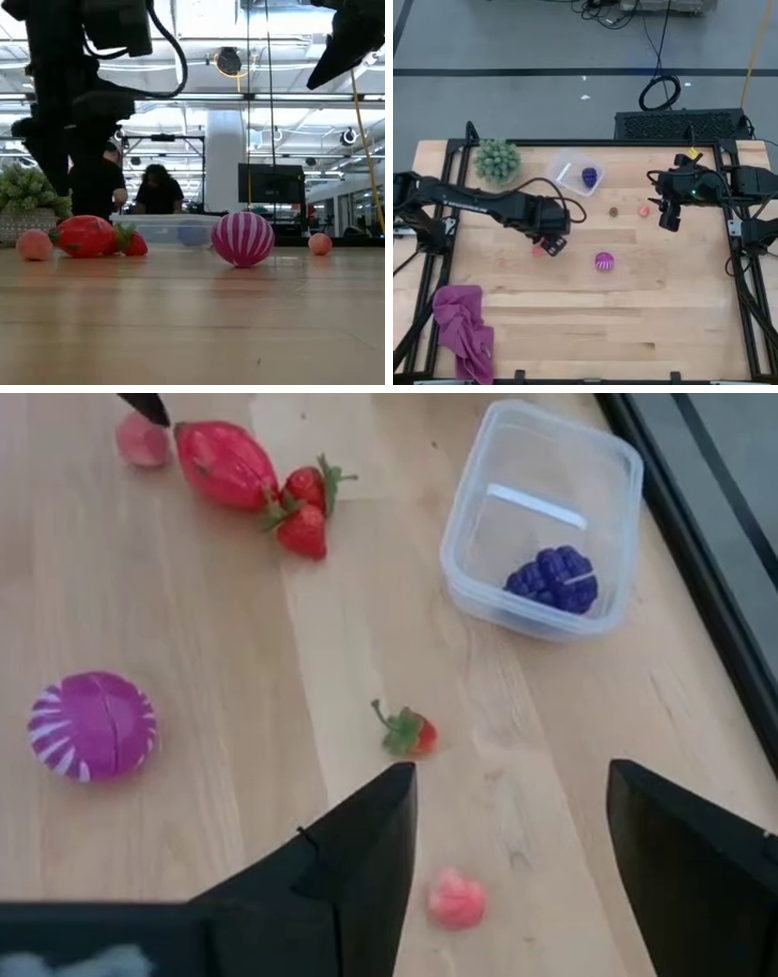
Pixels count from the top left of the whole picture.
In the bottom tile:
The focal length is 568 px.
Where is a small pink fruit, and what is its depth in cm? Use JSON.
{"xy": [454, 897], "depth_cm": 29.5}
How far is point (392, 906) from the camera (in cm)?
8.3
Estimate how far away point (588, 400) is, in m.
0.507
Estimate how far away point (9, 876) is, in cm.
27.0
